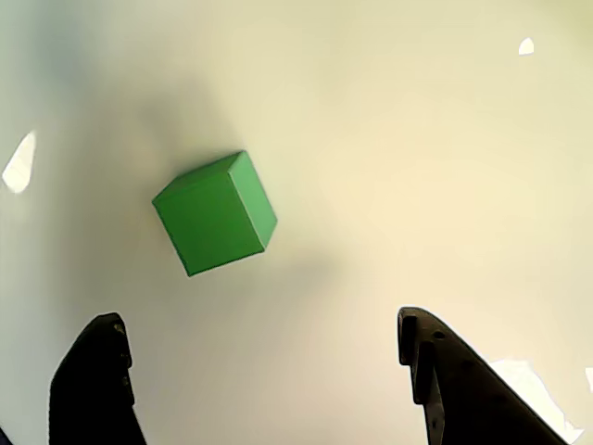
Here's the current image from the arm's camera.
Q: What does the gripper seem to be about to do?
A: Pick up the block.
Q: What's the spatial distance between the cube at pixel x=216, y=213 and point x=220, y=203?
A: around 0.1 inches
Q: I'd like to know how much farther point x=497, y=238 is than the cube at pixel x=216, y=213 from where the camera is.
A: around 1.0 inches
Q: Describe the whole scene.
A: A single green cube sits on a pale, glossy surface, a little left of the middle. Two dark gripper fingers reach in from the bottom edge, one on each side. There are soft shadows around the cube and some bright glare spots near the edges.
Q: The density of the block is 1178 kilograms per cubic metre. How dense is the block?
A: The block has a density of 1178 kilograms per cubic metre.
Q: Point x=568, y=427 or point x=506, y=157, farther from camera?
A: point x=568, y=427
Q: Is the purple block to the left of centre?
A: The block is green, not purple.
